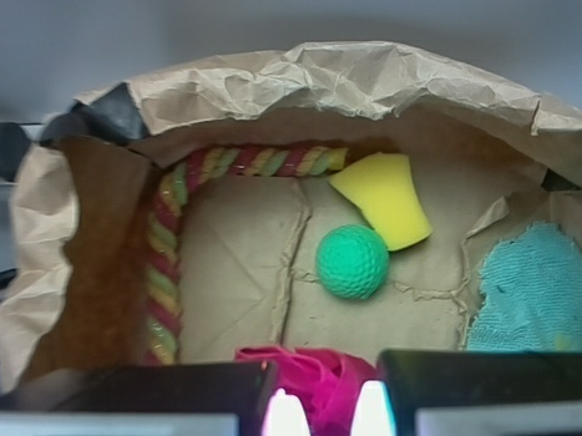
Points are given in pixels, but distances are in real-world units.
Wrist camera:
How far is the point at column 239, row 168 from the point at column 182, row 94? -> 0.098 m
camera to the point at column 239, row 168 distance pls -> 0.267 m
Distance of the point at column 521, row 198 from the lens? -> 0.242 m
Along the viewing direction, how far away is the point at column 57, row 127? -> 0.178 m
